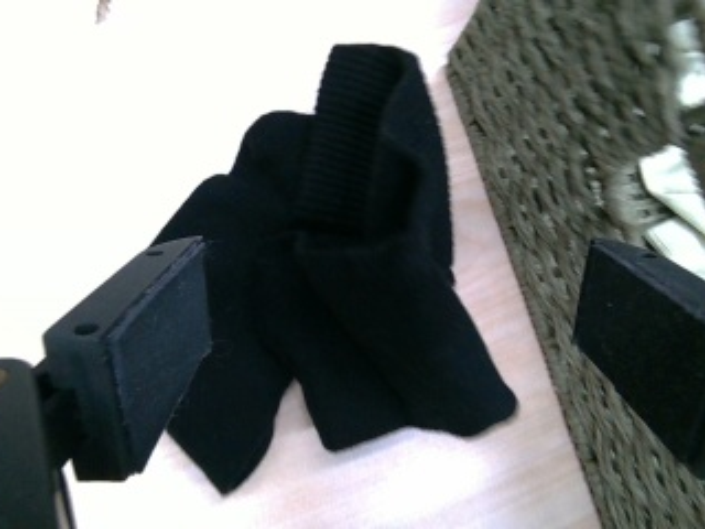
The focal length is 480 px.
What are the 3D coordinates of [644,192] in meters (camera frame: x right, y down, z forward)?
(0.146, -0.036, 0.233)

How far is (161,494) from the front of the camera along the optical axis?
0.18 meters

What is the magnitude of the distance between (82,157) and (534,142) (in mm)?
182

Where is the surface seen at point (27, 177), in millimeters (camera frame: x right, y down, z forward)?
(-129, -34, 190)

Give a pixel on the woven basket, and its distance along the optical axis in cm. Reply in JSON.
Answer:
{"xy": [545, 210], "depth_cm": 19.2}

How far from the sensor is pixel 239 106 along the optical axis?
0.695 ft

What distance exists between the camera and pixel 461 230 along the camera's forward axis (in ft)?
0.73

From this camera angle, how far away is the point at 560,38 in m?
0.16

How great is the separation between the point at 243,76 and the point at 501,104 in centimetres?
11.4

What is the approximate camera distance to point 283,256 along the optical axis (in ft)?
0.65

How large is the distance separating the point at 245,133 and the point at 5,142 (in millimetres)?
94

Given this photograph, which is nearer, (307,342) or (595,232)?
(595,232)

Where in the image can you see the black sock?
[338,274]

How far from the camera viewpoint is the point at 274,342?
193 mm

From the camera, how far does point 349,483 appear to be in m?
0.19

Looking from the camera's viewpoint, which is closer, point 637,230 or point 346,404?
point 637,230

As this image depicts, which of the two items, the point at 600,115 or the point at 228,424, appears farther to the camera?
the point at 228,424

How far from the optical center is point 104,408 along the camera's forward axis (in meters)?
0.07

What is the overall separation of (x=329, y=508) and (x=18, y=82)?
0.21 m
